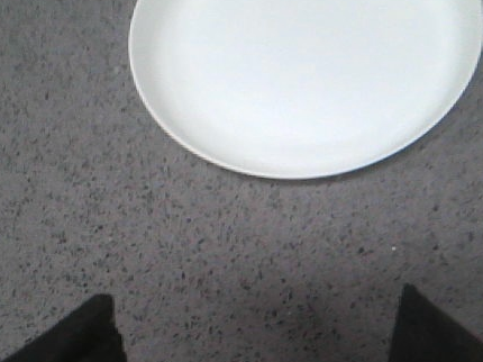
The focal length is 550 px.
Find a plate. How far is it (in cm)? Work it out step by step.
Pixel: (282, 71)
Endpoints: (131, 71), (473, 71)
Span in pixels = 473 - 131 = 342 px
Real span ~ 17.3 cm
Depth = focal length * real span / span in pixels = 550 * 17.3 / 342 = 27.8 cm
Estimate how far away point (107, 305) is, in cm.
10.7
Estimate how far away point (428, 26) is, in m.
0.30
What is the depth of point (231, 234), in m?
0.27
